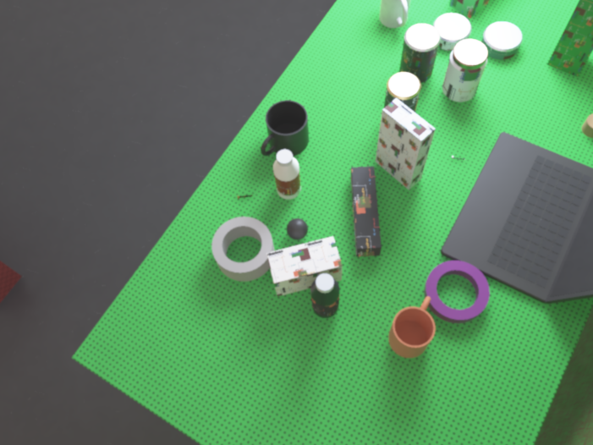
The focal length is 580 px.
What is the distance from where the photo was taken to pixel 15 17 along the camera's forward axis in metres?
2.31

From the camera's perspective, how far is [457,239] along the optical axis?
1.12 meters

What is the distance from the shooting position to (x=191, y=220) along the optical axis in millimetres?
1183

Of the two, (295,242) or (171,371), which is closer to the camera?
(171,371)

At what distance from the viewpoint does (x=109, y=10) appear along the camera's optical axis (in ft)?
7.54

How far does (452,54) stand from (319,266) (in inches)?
20.46

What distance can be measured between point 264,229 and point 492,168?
1.573 ft

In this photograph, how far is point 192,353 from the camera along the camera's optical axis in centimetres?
106.5

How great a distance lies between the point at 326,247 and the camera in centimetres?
105.9

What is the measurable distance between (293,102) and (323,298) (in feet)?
1.41

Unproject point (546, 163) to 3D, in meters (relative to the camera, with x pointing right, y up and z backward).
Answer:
(0.503, 0.118, -1.180)

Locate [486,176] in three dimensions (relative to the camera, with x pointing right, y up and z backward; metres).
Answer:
(0.382, 0.093, -1.176)

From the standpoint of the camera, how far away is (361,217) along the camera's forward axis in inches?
44.12

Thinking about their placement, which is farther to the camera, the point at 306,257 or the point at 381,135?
the point at 381,135

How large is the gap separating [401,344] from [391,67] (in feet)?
2.14

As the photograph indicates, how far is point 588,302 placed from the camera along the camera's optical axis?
1067 millimetres
